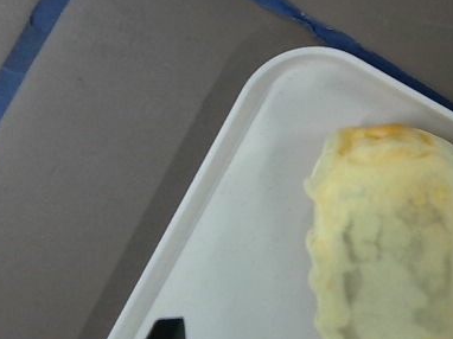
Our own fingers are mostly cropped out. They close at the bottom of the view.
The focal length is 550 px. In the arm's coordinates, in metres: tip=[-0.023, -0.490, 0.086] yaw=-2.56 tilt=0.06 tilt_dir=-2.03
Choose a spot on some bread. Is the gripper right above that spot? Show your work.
Bread: at (395, 275)
Where the gripper would land: (334, 269)
Error right in the picture ≈ 0.022 m
Error up in the picture ≈ -0.001 m
Picture right, in the arm's axes = (cos(yaw), sin(yaw)) = (cos(-2.56), sin(-2.56)) = (-0.836, -0.549)
Picture up, in the arm's axes = (-sin(yaw), cos(yaw)) = (0.549, -0.836)
Move = error right × picture right + error up × picture up = 0.022 × (-0.836, -0.549) + (-0.001) × (0.549, -0.836) = (-0.019, -0.011) m
New position = tip + move = (-0.023, -0.490) + (-0.019, -0.011) = (-0.042, -0.501) m
Distance to move = √((-0.019)² + (-0.011)²) = 0.022 m
Lined up (within 0.02 m)? 0.022 ≥ 0.02, so no
